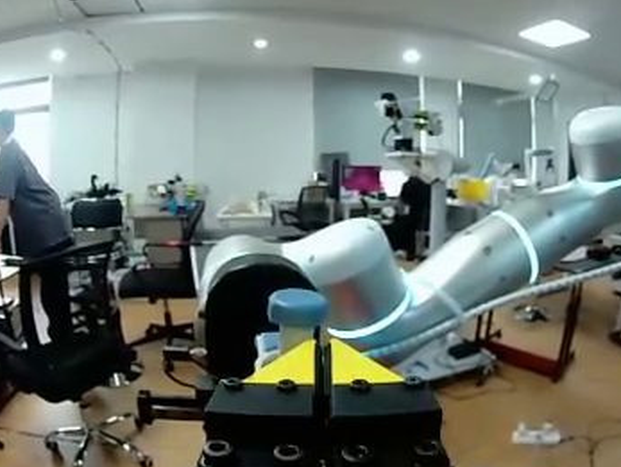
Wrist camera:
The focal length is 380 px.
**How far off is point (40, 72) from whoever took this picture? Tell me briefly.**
The camera sees point (40, 72) at a depth of 362.8 cm.

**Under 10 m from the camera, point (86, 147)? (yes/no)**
yes

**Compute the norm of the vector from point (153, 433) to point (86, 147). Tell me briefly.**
Straight-line distance, point (153, 433) to point (86, 147): 395.8 cm.

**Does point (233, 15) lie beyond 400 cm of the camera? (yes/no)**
no

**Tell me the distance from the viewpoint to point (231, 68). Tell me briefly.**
The distance between the lens and point (231, 68) is 453.1 cm.

